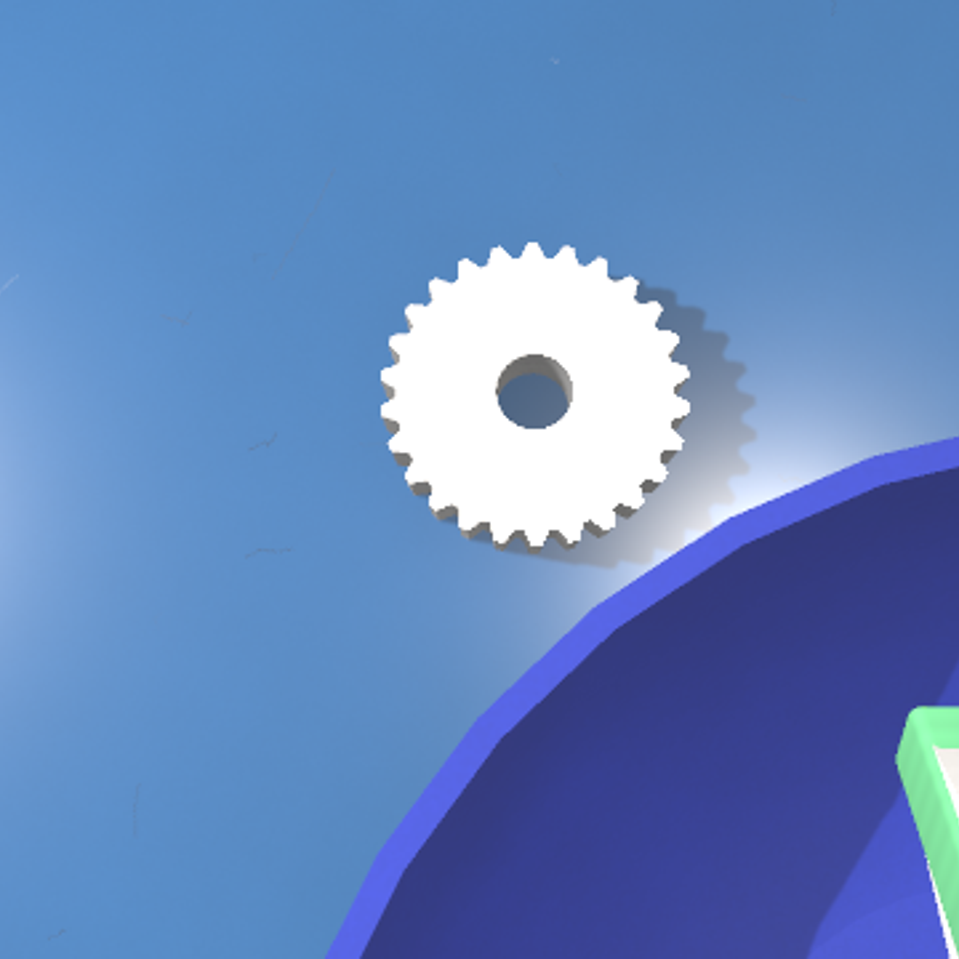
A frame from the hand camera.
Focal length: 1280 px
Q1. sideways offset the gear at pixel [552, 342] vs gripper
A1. Right 1.5 cm

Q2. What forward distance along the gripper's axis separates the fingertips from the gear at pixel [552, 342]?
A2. 7.2 cm

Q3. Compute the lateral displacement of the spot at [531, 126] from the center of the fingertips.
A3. Right 1.2 cm

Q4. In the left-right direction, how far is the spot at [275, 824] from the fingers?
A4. Left 2.3 cm

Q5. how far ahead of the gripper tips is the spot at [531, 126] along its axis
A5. 10.6 cm

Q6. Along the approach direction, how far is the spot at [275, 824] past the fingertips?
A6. 3.3 cm

